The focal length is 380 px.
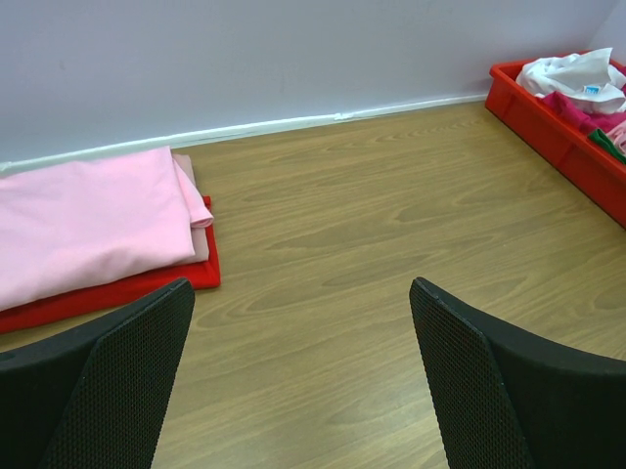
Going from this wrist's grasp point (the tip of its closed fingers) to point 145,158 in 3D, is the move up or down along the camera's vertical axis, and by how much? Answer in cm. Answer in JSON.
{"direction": "up", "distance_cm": 12.7}

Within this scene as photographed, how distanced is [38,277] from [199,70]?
14.23 inches

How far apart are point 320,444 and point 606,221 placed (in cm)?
54.5

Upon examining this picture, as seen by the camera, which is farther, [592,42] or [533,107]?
[592,42]

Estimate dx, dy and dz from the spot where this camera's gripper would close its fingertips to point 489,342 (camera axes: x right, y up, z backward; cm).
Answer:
(4.5, -0.4, 6.5)

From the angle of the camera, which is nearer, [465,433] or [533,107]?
[465,433]

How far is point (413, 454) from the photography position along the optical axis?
1.181 feet

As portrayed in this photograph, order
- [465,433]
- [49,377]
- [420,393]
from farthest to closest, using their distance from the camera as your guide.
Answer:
[420,393] > [465,433] > [49,377]

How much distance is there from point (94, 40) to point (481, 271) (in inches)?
23.17

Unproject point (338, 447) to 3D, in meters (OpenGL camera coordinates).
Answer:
(0.022, -0.197, -0.359)

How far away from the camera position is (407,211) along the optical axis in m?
0.561

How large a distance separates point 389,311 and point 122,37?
49.2cm

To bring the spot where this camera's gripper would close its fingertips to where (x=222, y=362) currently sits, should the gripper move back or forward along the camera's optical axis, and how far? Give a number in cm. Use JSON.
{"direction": "forward", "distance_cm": 25.1}

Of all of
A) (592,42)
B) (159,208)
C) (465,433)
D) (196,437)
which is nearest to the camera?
(465,433)

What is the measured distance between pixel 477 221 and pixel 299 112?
353mm

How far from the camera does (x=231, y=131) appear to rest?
0.643 metres

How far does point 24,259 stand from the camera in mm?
377

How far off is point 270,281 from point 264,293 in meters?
0.018

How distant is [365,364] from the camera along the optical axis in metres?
0.411

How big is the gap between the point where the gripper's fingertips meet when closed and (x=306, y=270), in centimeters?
33.3

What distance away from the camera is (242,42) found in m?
0.556

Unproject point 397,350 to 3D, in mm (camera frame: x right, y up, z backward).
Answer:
(91, -124, -425)

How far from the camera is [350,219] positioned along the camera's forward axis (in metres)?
0.542

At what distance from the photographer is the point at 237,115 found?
2.112 feet

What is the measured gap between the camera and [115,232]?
411 mm

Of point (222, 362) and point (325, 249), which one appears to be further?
point (325, 249)

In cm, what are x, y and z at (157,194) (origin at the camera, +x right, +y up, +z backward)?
(-19.0, 5.4, -46.1)
